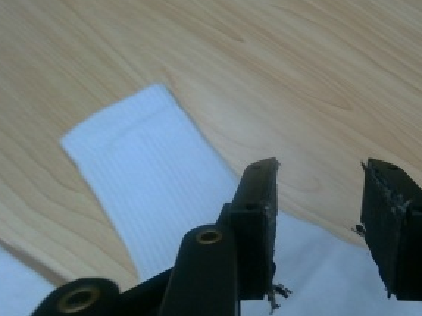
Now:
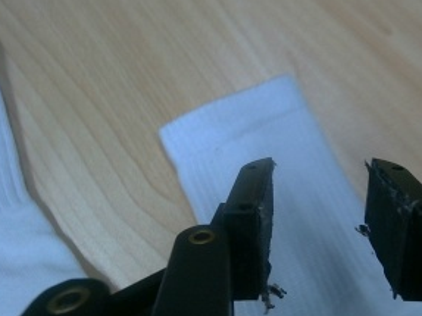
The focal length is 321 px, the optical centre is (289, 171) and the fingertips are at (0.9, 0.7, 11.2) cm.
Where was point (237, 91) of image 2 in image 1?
[120, 99]
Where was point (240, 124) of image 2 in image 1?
[124, 124]
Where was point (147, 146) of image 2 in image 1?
[52, 153]
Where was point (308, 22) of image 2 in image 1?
[176, 43]
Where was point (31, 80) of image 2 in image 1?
out of view
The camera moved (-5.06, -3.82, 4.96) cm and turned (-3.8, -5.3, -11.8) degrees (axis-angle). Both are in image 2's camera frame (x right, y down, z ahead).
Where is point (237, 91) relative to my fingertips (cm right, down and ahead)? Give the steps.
Same point in image 1: (120, 99)
Lens distortion: small
Corrected for the turn = (120, 99) rotated by (3.8, 5.3, 11.8) degrees = (173, 50)
Disparity in x = 173 - 237 = -64 px
Pixels from centre = 173 - 289 = -116 px
Depth = (focal length * move right - pixels from centre * move ahead) / disparity = (321 * (-5.06) - (-116) * 4.96) / (-64) = (-1624.26 - (-575.36)) / (-64) = -1048.9 / (-64) = 16.4 cm
Right of the camera = (x - centre x) * depth / focal length = (237 - 289) * 16.4 / 321 = -2.7 cm
Down from the camera = (y - centre y) * depth / focal length = (91 - 171) * 16.4 / 321 = -4.1 cm
Offset = (right, down, depth) - fingertips = (-2.7, -4.1, 16.4) - (0.9, 0.7, 11.2) = (-3.6, -4.8, 5.2) cm
If I closed now, would that point be between the fingertips? no
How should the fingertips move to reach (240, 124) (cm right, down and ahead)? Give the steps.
Same point in image 1: (124, 124)
Lens distortion: small
Corrected for the turn = (124, 124) rotated by (3.8, 5.3, 11.8) degrees = (172, 75)
Disparity in x = 172 - 240 = -68 px
Pixels from centre = 172 - 289 = -117 px
Depth = (focal length * move right - pixels from centre * move ahead) / disparity = (321 * (-5.06) - (-117) * 4.96) / (-68) = (-1624.26 - (-580.32)) / (-68) = -1043.94 / (-68) = 15.4 cm
Right of the camera = (x - centre x) * depth / focal length = (240 - 289) * 15.4 / 321 = -2.4 cm
Down from the camera = (y - centre y) * depth / focal length = (124 - 171) * 15.4 / 321 = -2.3 cm
Offset = (right, down, depth) - fingertips = (-2.4, -2.3, 15.4) - (0.9, 0.7, 11.2) = (-3.3, -3.0, 4.2) cm
If I closed now, would that point be between the fingertips? no
